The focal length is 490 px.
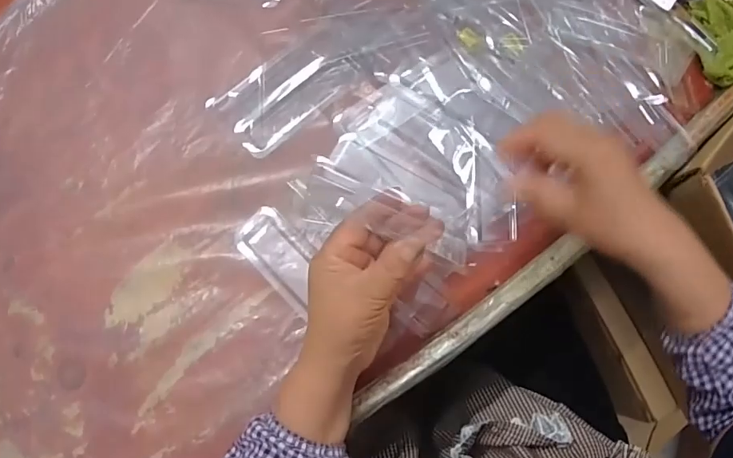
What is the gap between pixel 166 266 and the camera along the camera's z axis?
436 mm

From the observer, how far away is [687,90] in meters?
0.43

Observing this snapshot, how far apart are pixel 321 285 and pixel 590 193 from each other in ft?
0.61

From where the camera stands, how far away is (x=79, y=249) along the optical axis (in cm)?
45.1

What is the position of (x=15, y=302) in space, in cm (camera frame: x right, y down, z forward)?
(-39.7, 7.6, 44.7)

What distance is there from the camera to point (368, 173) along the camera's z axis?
422 mm

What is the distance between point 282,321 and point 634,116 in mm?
374

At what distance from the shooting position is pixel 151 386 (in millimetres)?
407

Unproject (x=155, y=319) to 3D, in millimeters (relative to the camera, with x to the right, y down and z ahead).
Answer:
(-197, 82, 423)

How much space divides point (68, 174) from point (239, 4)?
270mm

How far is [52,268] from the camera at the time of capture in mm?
451

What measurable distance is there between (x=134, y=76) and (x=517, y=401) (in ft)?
1.79

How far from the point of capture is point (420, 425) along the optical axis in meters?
0.51

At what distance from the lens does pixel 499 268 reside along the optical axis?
0.40 meters

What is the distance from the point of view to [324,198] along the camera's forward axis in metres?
0.43

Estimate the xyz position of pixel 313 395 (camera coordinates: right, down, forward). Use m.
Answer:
(-0.036, 0.114, 0.322)
